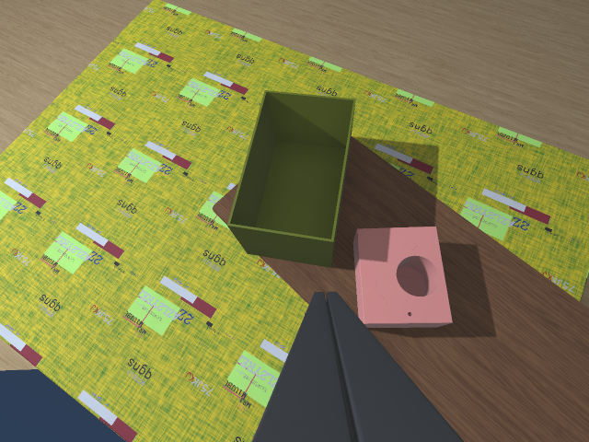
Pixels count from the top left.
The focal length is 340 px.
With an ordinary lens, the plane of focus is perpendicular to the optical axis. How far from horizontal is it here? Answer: Approx. 22°.
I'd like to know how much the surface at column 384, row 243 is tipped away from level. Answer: Approx. 0°.
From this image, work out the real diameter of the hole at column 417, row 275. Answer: Approx. 2 inches.
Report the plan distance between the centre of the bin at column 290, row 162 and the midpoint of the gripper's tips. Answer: Approx. 8 inches.
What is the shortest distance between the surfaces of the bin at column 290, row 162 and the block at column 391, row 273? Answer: Approx. 1 inch.
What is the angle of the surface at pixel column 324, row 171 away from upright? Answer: Approx. 90°.
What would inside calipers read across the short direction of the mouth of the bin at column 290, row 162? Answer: Approx. 4 inches.
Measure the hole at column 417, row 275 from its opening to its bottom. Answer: Approx. 2 inches.
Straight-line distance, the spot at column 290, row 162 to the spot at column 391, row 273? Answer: Approx. 9 inches.
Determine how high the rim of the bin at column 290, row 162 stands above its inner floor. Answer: Approx. 4 inches.
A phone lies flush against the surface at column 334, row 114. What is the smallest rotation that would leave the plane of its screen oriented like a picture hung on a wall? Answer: Approx. 0°.
